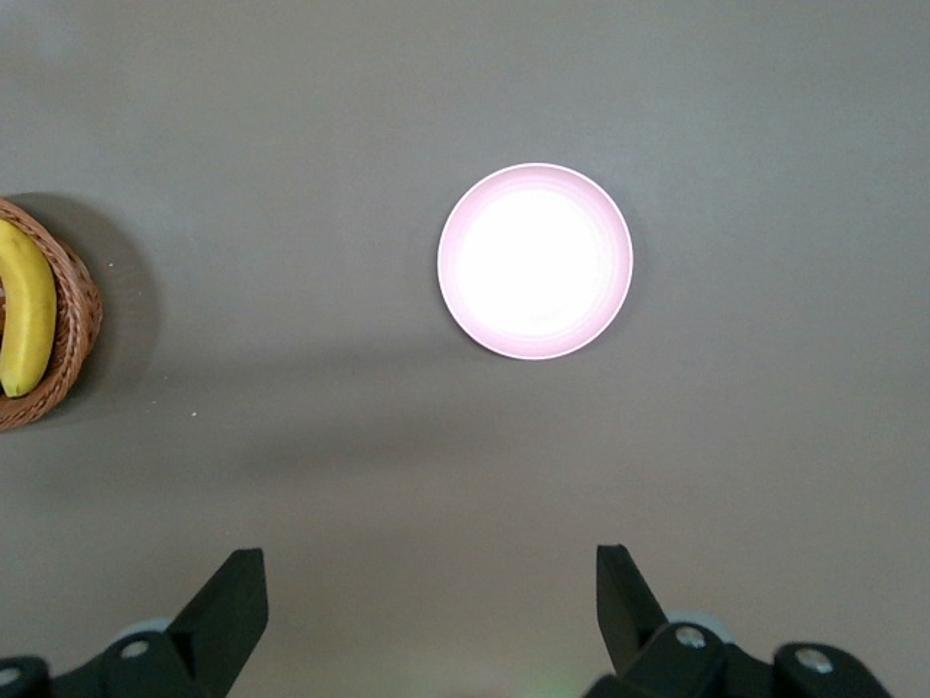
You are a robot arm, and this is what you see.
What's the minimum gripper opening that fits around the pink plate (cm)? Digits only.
19.6
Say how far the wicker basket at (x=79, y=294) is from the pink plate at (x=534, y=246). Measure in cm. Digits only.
45.5
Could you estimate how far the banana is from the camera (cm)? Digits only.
55.7
